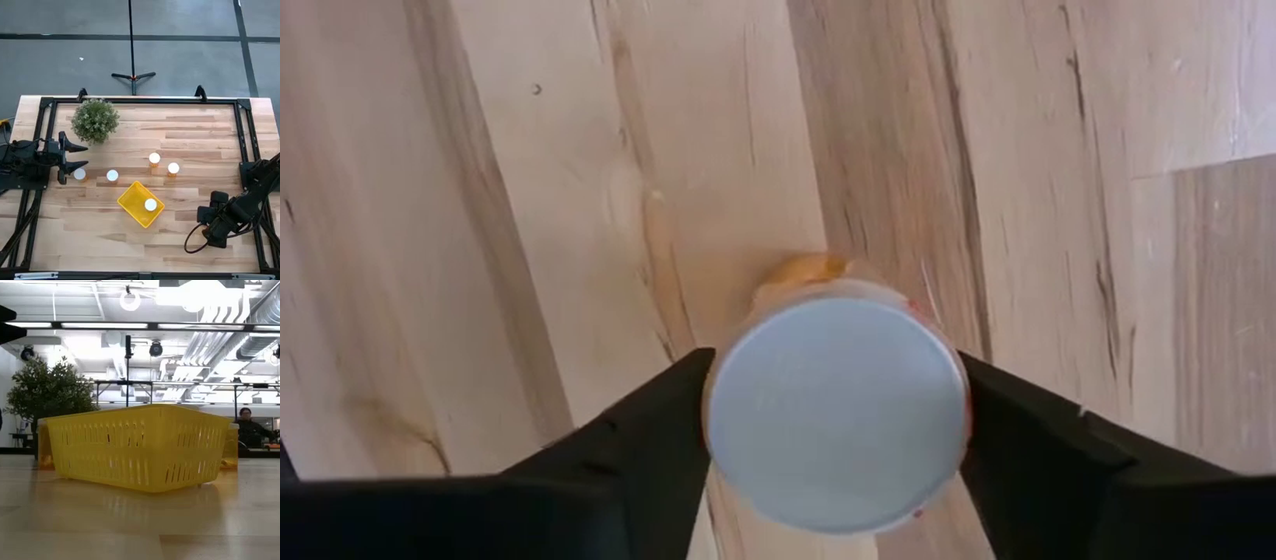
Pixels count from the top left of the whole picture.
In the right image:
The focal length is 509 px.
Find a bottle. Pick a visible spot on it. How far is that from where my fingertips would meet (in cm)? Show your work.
Where the fingertips would meet: at (837, 368), depth ~ 10.9 cm
Bottle: at (836, 412), depth ~ 8.6 cm
Ahead = object depth - fingertip depth = 8.6 - 10.9 = -2.3 cm
Right of the fingertips ~ -0.2 cm
Down from the fingertips ~ 0.4 cm
Straight-line distance = sqrt(ahead**2 + right**2 + down**2) = sqrt((-2.3)**2 + (-0.2)**2 + 0.4**2) = 2.3 cm
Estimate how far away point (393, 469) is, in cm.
16.5
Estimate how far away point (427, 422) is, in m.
0.161
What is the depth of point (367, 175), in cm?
14.5
